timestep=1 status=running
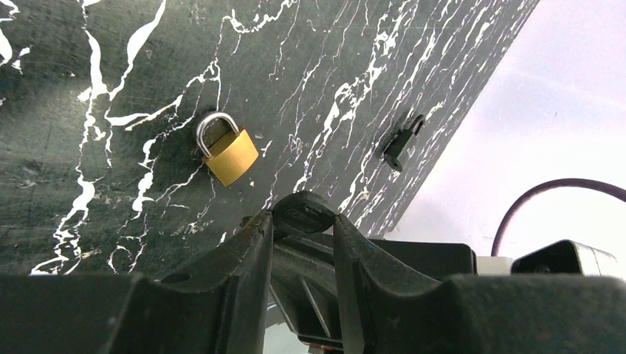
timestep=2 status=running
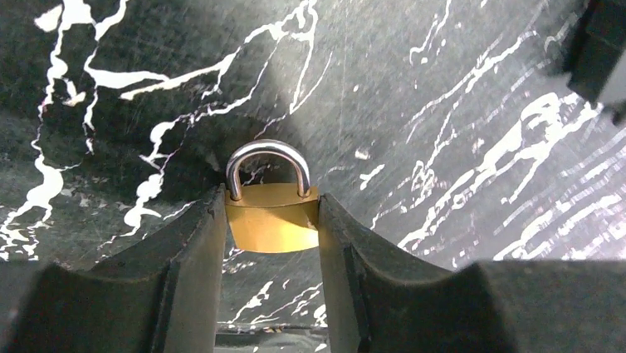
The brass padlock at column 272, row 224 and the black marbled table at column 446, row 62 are 0.09 meters apart.
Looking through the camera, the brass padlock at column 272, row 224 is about 0.14 meters away.
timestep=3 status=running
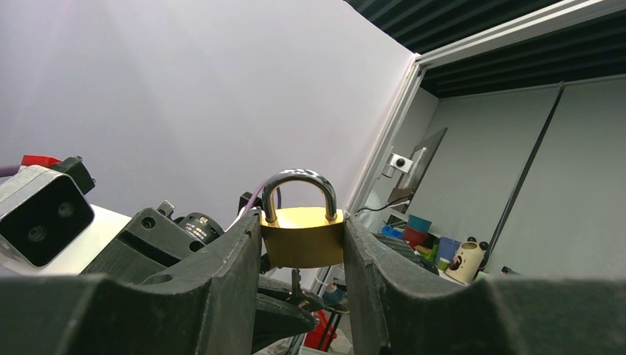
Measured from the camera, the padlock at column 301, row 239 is 0.13 meters away.
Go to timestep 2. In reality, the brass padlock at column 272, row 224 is 0.04 meters wide.
